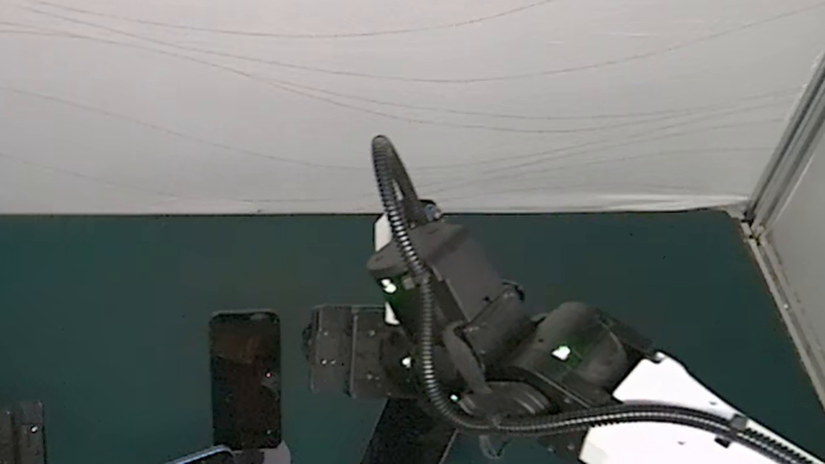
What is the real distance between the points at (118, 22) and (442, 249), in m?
0.643
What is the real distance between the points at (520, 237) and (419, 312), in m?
0.717
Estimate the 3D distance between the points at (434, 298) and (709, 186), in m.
0.862
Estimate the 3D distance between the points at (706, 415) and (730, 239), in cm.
86.1
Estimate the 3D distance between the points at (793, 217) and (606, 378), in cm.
88.0
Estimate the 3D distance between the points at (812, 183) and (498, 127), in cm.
41.5
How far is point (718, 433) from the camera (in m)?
0.493
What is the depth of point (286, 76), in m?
1.115
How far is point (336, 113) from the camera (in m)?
1.175
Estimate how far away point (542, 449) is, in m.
0.542
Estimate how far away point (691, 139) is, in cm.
119.0
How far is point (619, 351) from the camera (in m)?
0.540
